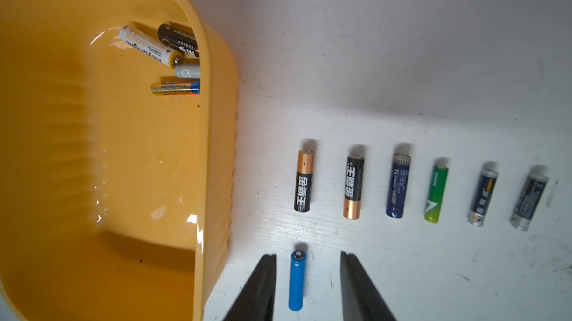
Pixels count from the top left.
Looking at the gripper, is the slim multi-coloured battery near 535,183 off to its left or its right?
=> My answer: right.
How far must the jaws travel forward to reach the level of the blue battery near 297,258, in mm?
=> I'd say 64 millimeters.
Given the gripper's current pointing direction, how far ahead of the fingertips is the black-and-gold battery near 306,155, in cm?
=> 8.6 centimeters ahead.
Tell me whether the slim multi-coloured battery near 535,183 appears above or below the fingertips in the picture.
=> The slim multi-coloured battery near 535,183 appears above the fingertips in the picture.
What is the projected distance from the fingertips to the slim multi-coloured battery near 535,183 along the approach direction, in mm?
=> Roughly 69 millimeters ahead of the tips.
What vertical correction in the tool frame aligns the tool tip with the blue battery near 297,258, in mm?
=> It's 80 millimeters down in the gripper's frame.
